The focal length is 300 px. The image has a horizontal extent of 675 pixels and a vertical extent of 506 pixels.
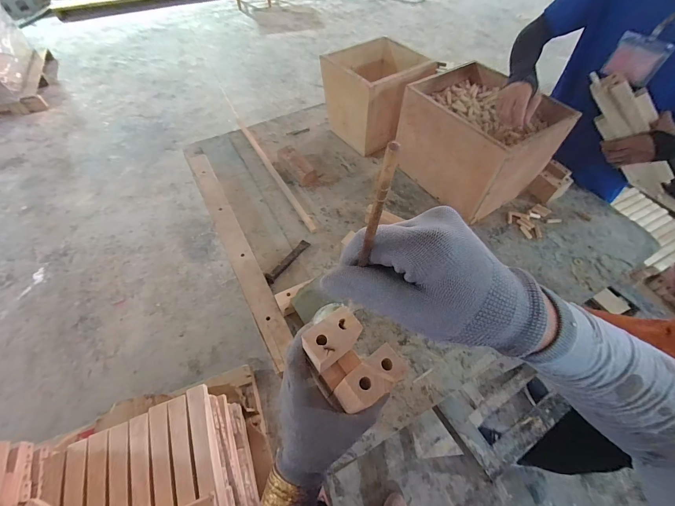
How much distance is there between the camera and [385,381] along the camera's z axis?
23.8cm

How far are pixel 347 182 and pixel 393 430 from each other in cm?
65.9

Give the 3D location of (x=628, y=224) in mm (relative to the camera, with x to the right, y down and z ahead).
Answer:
(789, -76, 816)

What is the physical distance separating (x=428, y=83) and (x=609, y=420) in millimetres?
847

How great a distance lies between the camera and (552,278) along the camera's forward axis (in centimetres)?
73.1

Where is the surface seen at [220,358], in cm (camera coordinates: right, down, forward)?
(-54.6, 48.9, 140.2)

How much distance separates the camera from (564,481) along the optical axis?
3.832 ft

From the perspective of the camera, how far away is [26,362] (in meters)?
1.394

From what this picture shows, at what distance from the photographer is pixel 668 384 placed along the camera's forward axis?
0.644 feet

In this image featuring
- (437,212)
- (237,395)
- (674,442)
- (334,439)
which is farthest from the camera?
(237,395)

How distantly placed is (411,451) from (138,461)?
946 mm

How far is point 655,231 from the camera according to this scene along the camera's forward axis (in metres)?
1.690

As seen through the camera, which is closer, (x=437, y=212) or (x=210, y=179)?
(x=437, y=212)

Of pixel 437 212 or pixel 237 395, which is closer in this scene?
pixel 437 212

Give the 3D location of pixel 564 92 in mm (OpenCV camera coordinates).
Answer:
(642, -456, 853)

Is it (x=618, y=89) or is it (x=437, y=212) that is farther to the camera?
(x=618, y=89)

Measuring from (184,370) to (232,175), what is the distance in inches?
38.64

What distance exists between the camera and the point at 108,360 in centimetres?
140.5

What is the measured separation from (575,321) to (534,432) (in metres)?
0.556

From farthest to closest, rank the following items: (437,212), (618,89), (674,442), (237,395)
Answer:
(237,395), (618,89), (674,442), (437,212)

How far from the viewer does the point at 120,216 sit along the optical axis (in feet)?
6.396

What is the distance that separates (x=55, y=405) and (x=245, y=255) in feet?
4.298

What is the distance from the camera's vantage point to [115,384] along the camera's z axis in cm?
135.2
